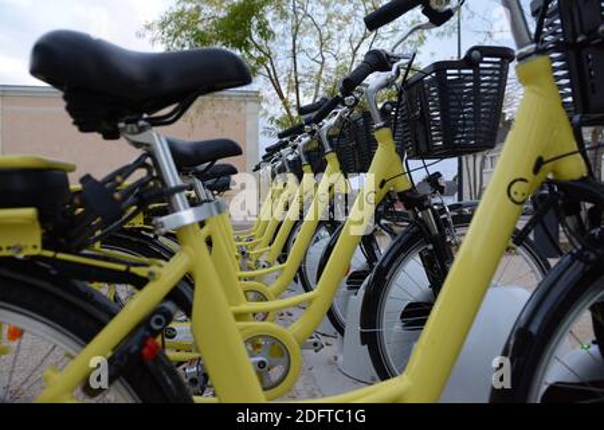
Question: How much is the width of the black wire basket at [454, 105]? Roughly is fine.
Answer: roughly 0.3 m

Question: What's farther from the viewpoint: the black wire basket at [454, 105] or the yellow bicycle frame at [450, 303]?
Answer: That would be the black wire basket.

Question: The black handlebar grip at [365, 70] less wide than 0.073 m? Answer yes or no.
Answer: yes

Question: Now find how far the black handlebar grip at [365, 70] is from the black wire basket at [454, 105]. Roughly is fine.
Answer: ~0.2 m

Question: Along the viewing direction, how far away is the black handlebar grip at [365, 70]? Roughly is fine.
Answer: 2.1 m.

